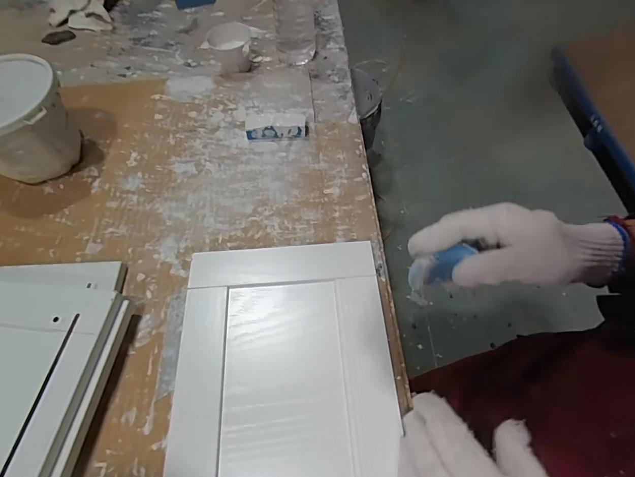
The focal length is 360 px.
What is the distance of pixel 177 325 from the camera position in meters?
0.331

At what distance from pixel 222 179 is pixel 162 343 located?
194mm

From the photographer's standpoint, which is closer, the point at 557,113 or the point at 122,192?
the point at 122,192

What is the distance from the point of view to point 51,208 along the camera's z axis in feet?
1.338

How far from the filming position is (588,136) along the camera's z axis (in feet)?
4.829

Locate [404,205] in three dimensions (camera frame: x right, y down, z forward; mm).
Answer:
(327, -124, 1359)

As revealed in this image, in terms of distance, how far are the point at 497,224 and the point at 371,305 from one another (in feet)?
0.412

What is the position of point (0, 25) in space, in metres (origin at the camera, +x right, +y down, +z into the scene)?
(-0.566, -0.379, 0.641)

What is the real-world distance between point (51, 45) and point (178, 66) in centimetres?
23.6

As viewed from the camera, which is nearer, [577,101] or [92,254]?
[92,254]

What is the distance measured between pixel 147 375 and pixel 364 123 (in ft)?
3.224

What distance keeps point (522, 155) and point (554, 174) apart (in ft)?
0.508

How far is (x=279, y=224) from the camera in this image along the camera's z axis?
15.27 inches

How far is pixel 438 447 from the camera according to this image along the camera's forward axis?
0.207 metres

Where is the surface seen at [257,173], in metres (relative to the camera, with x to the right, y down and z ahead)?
(-0.071, -0.077, 0.427)

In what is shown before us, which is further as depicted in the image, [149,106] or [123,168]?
[149,106]

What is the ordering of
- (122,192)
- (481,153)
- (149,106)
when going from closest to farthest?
(122,192) < (149,106) < (481,153)

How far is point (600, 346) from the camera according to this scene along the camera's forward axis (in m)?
0.332

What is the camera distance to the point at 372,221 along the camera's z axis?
396 millimetres

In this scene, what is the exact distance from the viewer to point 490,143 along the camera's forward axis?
1.536m

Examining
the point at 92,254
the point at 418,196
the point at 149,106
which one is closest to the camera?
the point at 92,254

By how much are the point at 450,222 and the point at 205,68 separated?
17.83 inches

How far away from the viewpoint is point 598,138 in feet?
4.778
